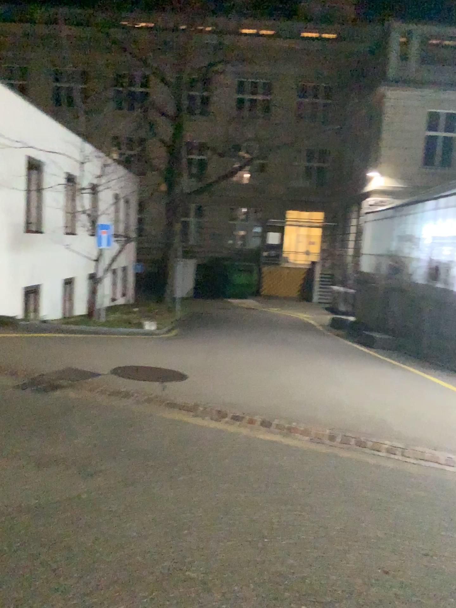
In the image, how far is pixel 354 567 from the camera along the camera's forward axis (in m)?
2.77

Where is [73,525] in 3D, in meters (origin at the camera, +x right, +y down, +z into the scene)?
(-0.88, 1.30, 2.88)

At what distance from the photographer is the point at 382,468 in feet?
13.6

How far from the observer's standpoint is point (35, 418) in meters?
4.42

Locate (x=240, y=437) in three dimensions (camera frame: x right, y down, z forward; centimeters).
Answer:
(12, 126, 456)

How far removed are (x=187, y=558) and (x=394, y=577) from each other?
3.67ft

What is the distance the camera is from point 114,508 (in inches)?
122

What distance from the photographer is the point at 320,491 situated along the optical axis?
3633mm

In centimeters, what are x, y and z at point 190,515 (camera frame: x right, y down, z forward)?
(-23, 134, 312)

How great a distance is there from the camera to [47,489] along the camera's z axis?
3.24 metres

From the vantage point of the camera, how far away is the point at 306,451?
4.37 m

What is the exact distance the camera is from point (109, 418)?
465 cm

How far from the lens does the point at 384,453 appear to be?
14.6 ft

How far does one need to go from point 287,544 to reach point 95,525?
1.12 m
